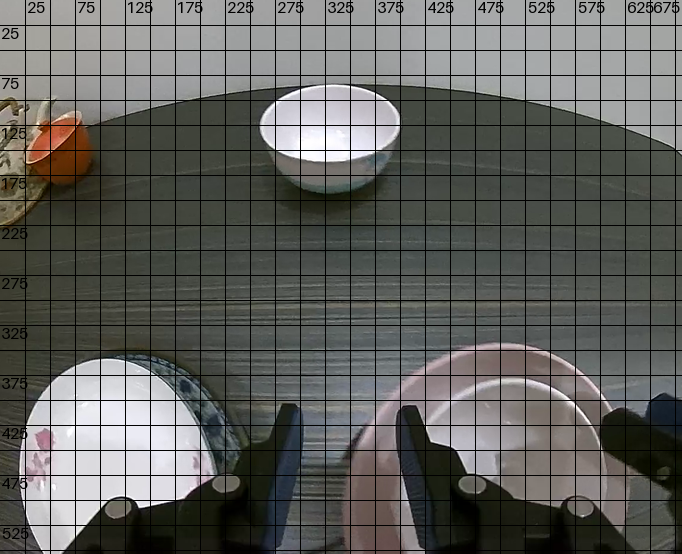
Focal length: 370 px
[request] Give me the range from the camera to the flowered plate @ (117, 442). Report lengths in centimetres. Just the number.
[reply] 19.1
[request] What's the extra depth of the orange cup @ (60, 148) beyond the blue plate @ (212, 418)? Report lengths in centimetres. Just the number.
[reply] 8.8
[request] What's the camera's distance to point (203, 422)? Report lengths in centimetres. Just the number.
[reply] 18.9
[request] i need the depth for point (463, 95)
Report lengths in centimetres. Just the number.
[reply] 38.1
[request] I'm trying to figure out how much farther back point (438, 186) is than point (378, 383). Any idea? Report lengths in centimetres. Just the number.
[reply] 8.1
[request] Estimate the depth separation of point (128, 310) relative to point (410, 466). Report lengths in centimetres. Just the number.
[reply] 16.6
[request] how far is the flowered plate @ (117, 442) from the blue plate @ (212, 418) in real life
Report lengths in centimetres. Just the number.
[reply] 7.8
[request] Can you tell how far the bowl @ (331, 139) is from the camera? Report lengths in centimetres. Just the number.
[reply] 30.3
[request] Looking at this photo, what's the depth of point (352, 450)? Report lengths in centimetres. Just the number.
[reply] 20.1
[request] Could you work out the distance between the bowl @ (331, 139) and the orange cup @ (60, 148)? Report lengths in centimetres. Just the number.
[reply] 28.1
